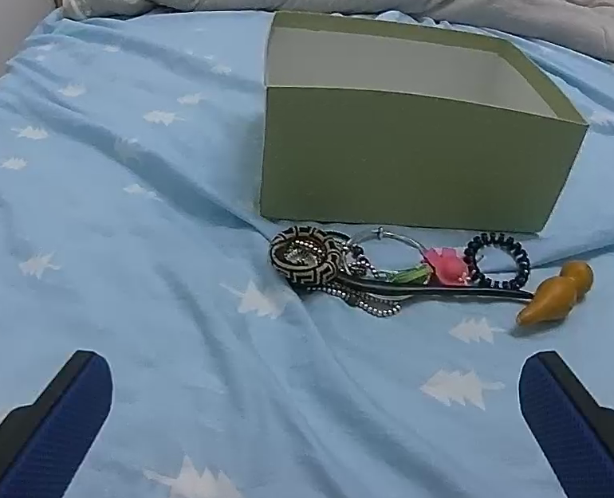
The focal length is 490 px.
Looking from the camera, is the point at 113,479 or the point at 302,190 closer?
the point at 113,479

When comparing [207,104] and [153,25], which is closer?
[207,104]

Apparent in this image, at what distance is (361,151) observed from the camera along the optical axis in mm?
328

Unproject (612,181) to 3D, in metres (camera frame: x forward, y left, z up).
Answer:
(0.455, -0.331, 0.068)

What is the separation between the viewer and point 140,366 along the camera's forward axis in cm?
25.8

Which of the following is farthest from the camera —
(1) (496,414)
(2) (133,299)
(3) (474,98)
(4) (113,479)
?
(3) (474,98)

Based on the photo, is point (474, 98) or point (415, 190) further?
point (474, 98)

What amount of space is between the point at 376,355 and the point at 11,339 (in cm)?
22.4

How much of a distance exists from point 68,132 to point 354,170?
297 millimetres

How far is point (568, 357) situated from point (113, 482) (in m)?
0.278

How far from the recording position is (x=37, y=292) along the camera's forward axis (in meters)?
0.290

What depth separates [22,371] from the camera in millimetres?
244

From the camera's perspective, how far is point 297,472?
22.2cm

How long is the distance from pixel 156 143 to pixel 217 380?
0.261m

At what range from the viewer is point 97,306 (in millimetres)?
287

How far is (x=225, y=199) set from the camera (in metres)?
0.366

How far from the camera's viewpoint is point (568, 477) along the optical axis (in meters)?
0.083

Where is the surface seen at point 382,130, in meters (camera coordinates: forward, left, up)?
(0.319, -0.050, 0.079)

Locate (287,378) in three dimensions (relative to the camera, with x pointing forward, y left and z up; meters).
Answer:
(0.262, 0.011, -0.071)

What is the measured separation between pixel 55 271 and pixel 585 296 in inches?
15.02

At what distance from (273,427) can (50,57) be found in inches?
23.81

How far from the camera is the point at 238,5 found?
738 mm

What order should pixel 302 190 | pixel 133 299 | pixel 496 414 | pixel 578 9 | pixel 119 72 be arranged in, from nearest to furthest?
pixel 496 414 < pixel 133 299 < pixel 302 190 < pixel 119 72 < pixel 578 9
